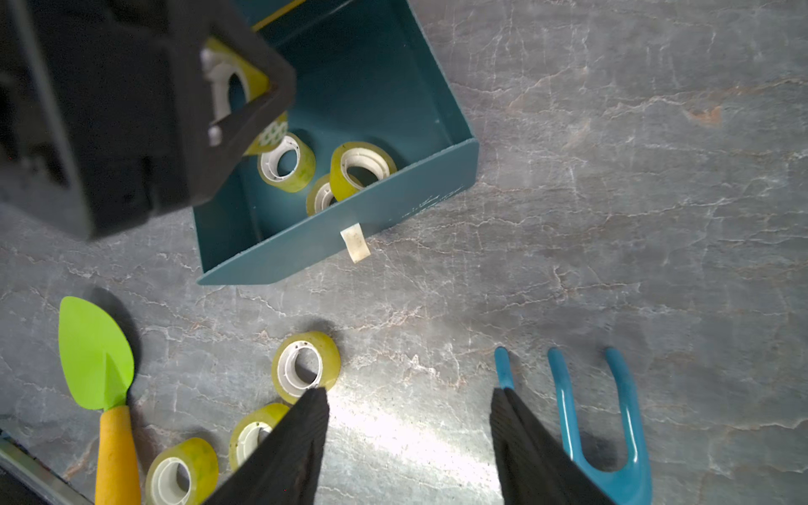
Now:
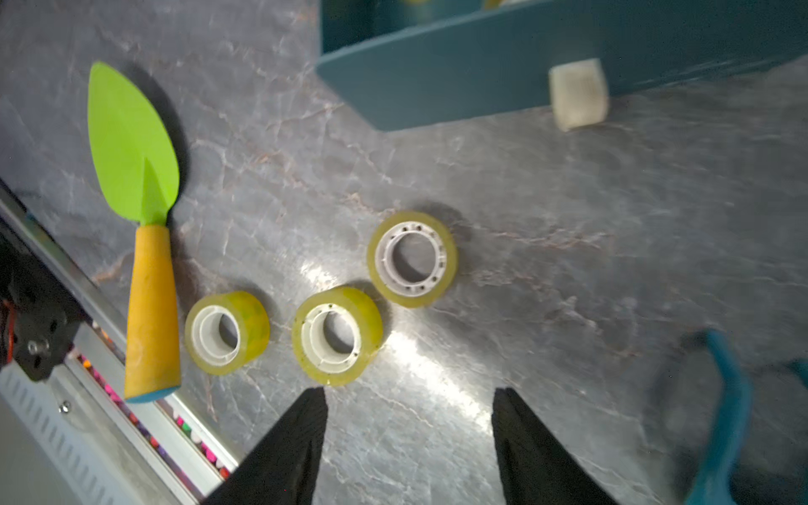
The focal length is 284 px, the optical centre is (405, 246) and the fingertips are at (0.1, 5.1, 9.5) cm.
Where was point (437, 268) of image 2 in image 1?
[320, 368]
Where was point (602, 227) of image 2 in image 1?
[418, 302]
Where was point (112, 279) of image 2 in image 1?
[81, 469]
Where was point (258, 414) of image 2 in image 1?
out of view
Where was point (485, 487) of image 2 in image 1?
out of view
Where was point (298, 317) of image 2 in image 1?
[232, 443]
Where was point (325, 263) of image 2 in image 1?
[251, 391]
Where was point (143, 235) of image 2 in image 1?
[106, 419]
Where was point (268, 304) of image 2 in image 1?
[214, 441]
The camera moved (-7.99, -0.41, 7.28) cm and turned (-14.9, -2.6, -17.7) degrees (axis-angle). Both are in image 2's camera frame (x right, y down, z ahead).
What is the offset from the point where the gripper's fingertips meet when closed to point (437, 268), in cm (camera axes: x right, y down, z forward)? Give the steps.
Match in image 1: (320, 368)
Lens distortion: small
With the camera's turn undone = (320, 368) rotated by (14.9, 2.6, 17.7) degrees = (319, 261)
Parallax in x = 319 - 437 = -118 px
Pixels from centre = 319 - 405 = -86 px
Depth = (focal length * move right - pixels from centre * move ahead) / parallax = (284 * (-7.99) - (-86) * 7.28) / (-118) = (-2269.16 - (-626.08)) / (-118) = -1643.08 / (-118) = 13.9 cm
Right of the camera = (x - centre x) * depth / focal length = (437 - 405) * 13.9 / 284 = 1.6 cm
Down from the camera = (y - centre y) * depth / focal length = (268 - 246) * 13.9 / 284 = 1.1 cm
Offset = (right, down, depth) - fingertips = (1.6, 1.1, 13.9) - (0.1, 5.1, 9.5) = (1.5, -4.0, 4.4) cm
Would closing now pinch that exact spot? no
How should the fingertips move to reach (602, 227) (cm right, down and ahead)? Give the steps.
Match in image 1: (418, 302)
Lens distortion: small
With the camera's turn undone = (418, 302) rotated by (14.9, 2.6, 17.7) degrees = (424, 232)
Parallax in x = 424 - 602 = -178 px
Pixels from centre = 424 - 405 = 19 px
Depth = (focal length * move right - pixels from centre * move ahead) / parallax = (284 * (-7.99) - 19 * 7.28) / (-178) = (-2269.16 - 138.32) / (-178) = -2407.48 / (-178) = 13.5 cm
Right of the camera = (x - centre x) * depth / focal length = (602 - 405) * 13.5 / 284 = 9.4 cm
Down from the camera = (y - centre y) * depth / focal length = (227 - 246) * 13.5 / 284 = -0.9 cm
Offset = (right, down, depth) - fingertips = (9.4, -0.9, 13.5) - (0.1, 5.1, 9.5) = (9.3, -6.0, 4.0) cm
Would closing now pinch that exact spot? no
